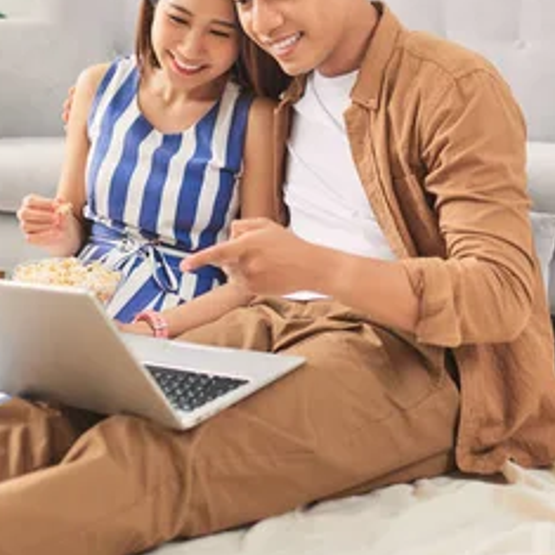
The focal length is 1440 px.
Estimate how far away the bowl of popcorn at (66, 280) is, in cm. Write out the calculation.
Opposite edges: (17, 266), (116, 290)
Actual span ~ 12.5 cm
Apparent span = sqrt((116 - 17)**2 + (290 - 266)**2) = 102 px
Depth = focal length * actual span / apparent span = 1440 * 12.5 / 102 = 176.5 cm
